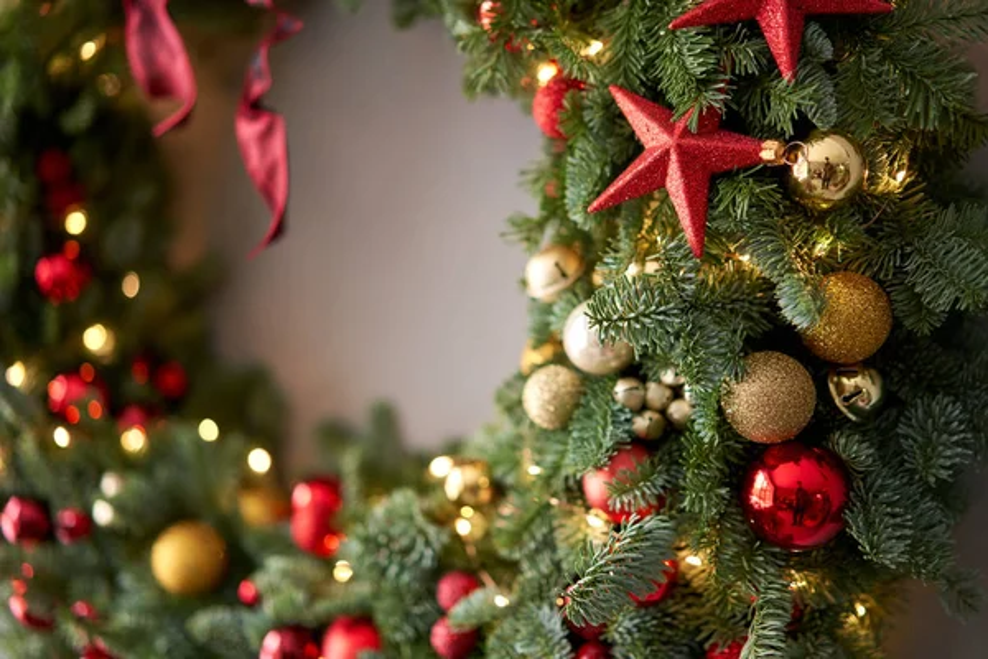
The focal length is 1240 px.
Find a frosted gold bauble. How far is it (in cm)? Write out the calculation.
Position in the image: (769, 399)
Endpoints: (738, 430), (802, 366)
Size in the image = √((802 − 738)² + (430 − 366)²) = 91 px
Real size ≈ 5.2 cm
Depth = focal length × real size / size in the image = 1240 × 5.2 / 91 = 70.9 cm
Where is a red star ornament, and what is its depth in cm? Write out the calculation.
Position in the image: (677, 162)
Endpoints: (639, 155), (768, 160)
Size in the image = √((768 − 639)² + (160 − 155)²) = 129 px
Real size ≈ 7.2 cm
Depth = focal length × real size / size in the image = 1240 × 7.2 / 129 = 69.2 cm
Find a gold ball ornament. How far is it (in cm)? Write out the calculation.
Position in the image: (850, 320)
Endpoints: (832, 361), (868, 279)
Size in the image = √((868 − 832)² + (361 − 279)²) = 90 px
Real size ≈ 5.2 cm
Depth = focal length × real size / size in the image = 1240 × 5.2 / 90 = 71.6 cm
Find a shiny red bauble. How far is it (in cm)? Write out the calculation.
Position in the image: (796, 496)
Endpoints: (784, 547), (806, 447)
Size in the image = √((806 − 784)² + (547 − 447)²) = 102 px
Real size ≈ 5.9 cm
Depth = focal length × real size / size in the image = 1240 × 5.9 / 102 = 71.7 cm
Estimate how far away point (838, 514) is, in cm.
72.0
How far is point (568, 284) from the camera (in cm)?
80.6
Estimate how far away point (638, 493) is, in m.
0.74
